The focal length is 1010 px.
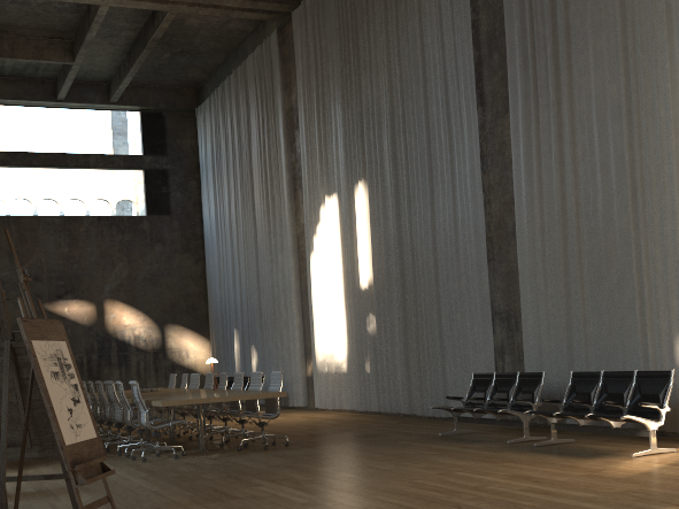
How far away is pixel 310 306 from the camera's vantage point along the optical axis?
71.9 feet

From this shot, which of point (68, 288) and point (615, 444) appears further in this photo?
point (68, 288)

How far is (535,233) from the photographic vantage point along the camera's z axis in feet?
44.8

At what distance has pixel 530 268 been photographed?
1365 cm

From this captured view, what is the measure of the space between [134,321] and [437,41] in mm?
16584

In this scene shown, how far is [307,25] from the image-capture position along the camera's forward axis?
71.3 feet

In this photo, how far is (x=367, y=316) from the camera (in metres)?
19.0

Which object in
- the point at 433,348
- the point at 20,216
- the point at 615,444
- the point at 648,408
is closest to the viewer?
the point at 648,408

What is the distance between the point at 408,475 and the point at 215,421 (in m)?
11.7

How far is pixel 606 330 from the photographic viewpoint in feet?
39.8

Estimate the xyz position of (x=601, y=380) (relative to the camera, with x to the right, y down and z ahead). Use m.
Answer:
(2.91, 1.40, 10.97)

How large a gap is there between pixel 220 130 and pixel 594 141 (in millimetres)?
17228

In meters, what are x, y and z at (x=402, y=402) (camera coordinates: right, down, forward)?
(1.11, 2.61, 17.60)

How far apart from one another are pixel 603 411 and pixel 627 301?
1.64m

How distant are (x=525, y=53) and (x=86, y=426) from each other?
9.22m

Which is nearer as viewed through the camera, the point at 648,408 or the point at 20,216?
the point at 648,408

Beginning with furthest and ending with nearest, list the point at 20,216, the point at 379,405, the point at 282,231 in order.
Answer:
the point at 20,216, the point at 282,231, the point at 379,405

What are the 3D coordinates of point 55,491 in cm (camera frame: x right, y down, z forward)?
(-285, 240, 1037)

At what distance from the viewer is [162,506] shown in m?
8.67

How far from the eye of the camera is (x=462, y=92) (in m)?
15.5

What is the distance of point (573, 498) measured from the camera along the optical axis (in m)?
7.41

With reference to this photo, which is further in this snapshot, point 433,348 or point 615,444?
point 433,348

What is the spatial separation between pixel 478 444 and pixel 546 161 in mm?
3888
